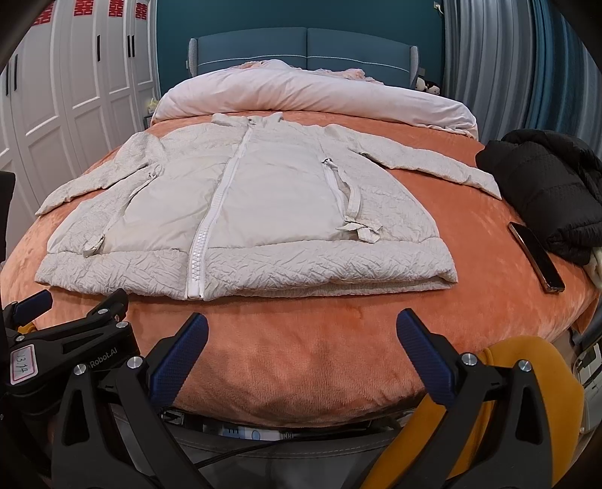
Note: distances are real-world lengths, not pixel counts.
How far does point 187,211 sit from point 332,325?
24.1 cm

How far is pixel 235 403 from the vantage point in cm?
17.0

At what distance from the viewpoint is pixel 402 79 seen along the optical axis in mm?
1526

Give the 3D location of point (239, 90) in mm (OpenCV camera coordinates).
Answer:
(-296, -746, 917)

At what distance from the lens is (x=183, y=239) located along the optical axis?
0.258m

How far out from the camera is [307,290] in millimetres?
239

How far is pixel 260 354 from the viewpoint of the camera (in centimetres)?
19.9

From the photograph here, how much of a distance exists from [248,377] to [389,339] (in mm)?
143

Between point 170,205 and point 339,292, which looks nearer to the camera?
point 339,292

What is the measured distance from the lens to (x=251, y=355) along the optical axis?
19.7 cm

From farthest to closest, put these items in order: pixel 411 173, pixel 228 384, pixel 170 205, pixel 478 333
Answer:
pixel 411 173 → pixel 170 205 → pixel 478 333 → pixel 228 384

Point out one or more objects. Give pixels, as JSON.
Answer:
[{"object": "black jacket", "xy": [542, 188]}, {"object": "phone", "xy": [536, 256]}]

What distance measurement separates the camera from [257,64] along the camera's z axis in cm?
130.7

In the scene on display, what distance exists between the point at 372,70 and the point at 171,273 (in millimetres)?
2120

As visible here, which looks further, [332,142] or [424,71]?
[424,71]

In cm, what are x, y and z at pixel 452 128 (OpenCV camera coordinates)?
(88.5, -68.2, 101.7)

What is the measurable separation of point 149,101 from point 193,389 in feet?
7.632

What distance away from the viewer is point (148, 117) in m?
1.469
